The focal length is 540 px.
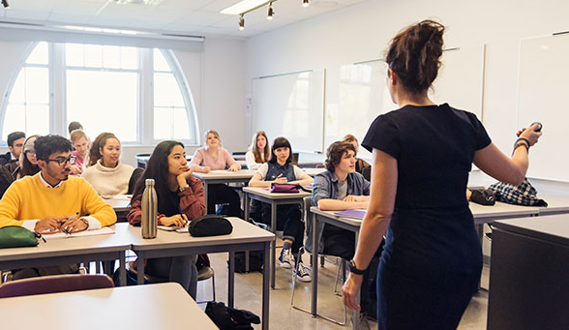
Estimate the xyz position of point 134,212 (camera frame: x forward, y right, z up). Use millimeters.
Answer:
(3063, -853, -271)

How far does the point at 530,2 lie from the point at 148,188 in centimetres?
408

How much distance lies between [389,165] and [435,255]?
0.29m

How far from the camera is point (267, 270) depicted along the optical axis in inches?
112

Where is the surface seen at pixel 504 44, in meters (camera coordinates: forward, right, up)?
(5.24, 2.14, 1.18)

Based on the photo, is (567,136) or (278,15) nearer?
(567,136)

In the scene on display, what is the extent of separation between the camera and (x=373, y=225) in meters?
1.60

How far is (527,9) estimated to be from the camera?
5.01 m

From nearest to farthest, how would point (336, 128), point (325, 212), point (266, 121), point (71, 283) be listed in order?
point (71, 283), point (325, 212), point (336, 128), point (266, 121)

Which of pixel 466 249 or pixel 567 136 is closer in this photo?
pixel 466 249

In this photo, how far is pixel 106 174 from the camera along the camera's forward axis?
14.4 ft

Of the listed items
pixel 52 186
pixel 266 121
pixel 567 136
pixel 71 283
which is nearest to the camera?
pixel 71 283

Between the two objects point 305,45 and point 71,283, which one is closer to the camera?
point 71,283

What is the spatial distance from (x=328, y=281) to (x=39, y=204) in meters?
2.61

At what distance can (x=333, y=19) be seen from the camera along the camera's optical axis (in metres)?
7.91

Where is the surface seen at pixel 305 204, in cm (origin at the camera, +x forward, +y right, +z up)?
(402, 16, -30)

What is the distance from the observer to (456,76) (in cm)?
577

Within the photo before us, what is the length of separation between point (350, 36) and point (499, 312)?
6.42 metres

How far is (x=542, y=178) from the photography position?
4881 millimetres

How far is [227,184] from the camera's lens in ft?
22.0

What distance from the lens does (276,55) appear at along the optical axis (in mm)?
9610

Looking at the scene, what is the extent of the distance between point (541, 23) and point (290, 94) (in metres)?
4.74

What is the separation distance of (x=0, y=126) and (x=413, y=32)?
30.4 ft
